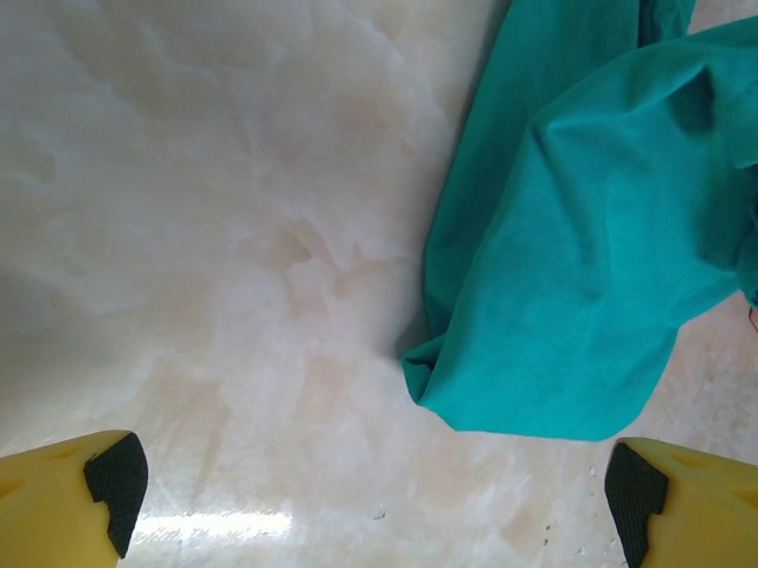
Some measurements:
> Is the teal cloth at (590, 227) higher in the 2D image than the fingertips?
yes
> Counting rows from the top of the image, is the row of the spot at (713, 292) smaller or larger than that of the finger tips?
smaller
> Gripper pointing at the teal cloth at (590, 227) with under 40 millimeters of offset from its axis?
no
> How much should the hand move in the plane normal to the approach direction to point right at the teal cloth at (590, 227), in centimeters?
7.4 centimeters right, 2.0 centimeters up
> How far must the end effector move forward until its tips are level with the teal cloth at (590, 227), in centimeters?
roughly 8.4 centimeters
